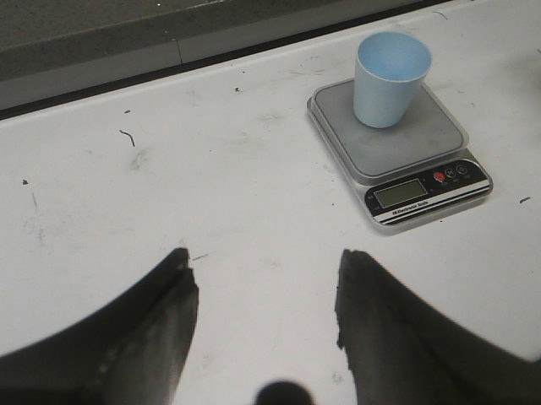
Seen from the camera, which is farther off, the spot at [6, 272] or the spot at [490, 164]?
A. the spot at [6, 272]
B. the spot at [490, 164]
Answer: B
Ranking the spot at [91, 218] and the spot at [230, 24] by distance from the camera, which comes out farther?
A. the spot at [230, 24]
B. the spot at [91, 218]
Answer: A
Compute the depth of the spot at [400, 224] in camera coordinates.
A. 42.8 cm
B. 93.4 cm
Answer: A
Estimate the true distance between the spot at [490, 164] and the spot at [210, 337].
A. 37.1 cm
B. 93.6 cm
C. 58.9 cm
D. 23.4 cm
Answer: A
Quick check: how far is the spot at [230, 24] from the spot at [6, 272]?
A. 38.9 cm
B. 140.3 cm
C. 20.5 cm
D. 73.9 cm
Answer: A
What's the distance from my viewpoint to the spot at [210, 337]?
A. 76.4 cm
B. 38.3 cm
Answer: B
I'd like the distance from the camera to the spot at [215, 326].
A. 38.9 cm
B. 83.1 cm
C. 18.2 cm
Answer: A
